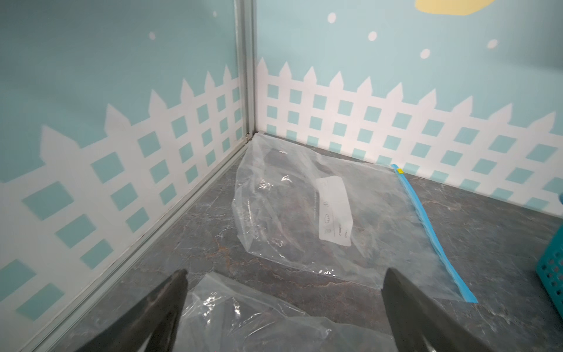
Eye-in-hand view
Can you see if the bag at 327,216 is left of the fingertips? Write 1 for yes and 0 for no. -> 0
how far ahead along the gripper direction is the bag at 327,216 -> 7.7 in
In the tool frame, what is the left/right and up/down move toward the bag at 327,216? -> right 2.8 in, down 4.8 in
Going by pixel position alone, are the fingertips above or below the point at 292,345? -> above
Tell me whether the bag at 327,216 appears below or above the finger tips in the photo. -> above
